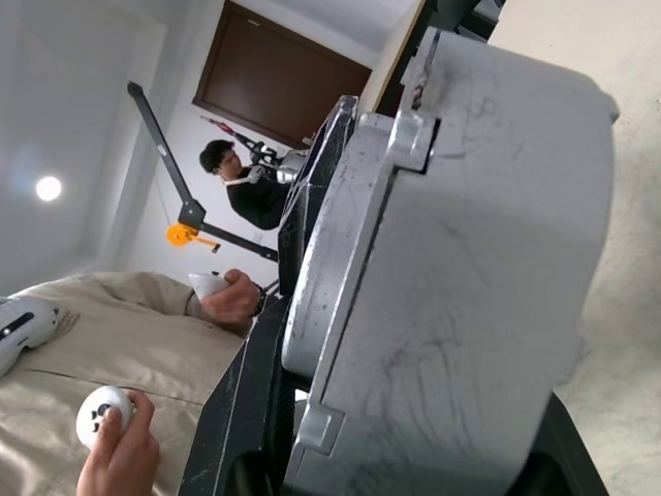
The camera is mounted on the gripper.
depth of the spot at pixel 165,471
Roughly 42.8 cm.
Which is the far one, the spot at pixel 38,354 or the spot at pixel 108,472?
The more distant is the spot at pixel 38,354.
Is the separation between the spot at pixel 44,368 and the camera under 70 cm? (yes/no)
yes
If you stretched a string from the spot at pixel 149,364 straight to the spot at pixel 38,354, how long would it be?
I get 13.2 cm.
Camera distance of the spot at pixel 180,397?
49.4 cm.
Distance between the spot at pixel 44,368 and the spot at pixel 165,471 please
Straight line: 20.3 cm.
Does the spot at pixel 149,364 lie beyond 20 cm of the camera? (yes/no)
yes
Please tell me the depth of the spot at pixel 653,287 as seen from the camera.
I'd estimate 18.3 cm.
